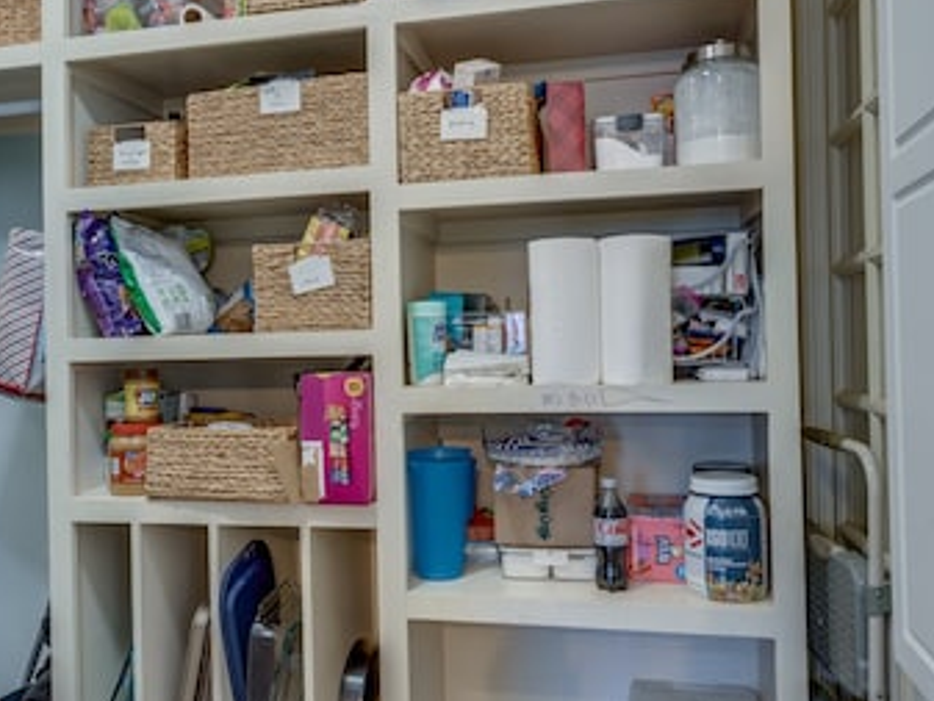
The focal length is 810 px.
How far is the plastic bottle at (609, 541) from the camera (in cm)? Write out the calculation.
Endpoints: (611, 477), (611, 592)
Physical span: about 22.2 cm
Span in the image = 592 - 477 = 115 px
Distance from the camera = focal length * physical span / span in the image = 810 * 22.2 / 115 = 156.4 cm
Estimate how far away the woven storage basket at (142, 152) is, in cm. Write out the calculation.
Endpoints: (85, 156), (187, 147)
Physical span: about 22.4 cm
Span in the image = sqrt((187 - 85)^2 + (156 - 147)^2) = 102 px
Distance from the camera = focal length * physical span / span in the image = 810 * 22.4 / 102 = 177.9 cm
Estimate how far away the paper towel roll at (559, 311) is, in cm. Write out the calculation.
Endpoints: (563, 237), (563, 385)
Physical span: about 28.4 cm
Span in the image = 385 - 237 = 148 px
Distance from the camera = focal length * physical span / span in the image = 810 * 28.4 / 148 = 155.4 cm
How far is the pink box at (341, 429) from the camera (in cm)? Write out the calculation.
Endpoints: (335, 370), (338, 505)
Physical span: about 26.9 cm
Span in the image = sqrt((338 - 335)^2 + (505 - 370)^2) = 135 px
Distance from the camera = focal length * physical span / span in the image = 810 * 26.9 / 135 = 161.4 cm
